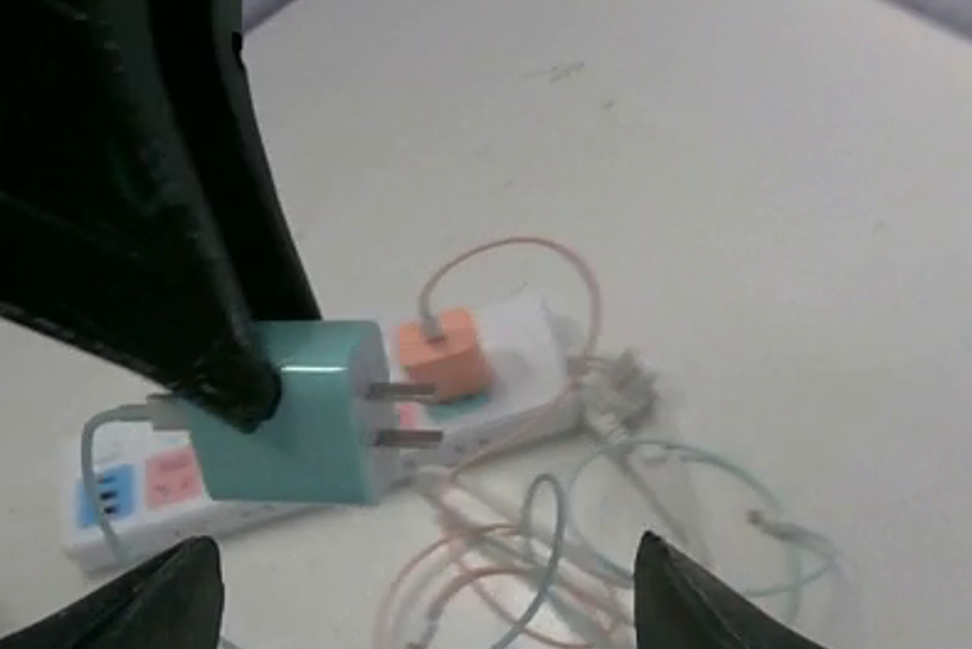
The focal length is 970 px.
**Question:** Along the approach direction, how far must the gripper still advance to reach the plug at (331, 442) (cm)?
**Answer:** 5.3 cm

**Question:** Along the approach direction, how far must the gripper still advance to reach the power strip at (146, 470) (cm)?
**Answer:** 25.7 cm

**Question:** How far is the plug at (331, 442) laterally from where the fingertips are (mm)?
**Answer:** 23 mm left

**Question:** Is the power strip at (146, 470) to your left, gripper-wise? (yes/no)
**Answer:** yes

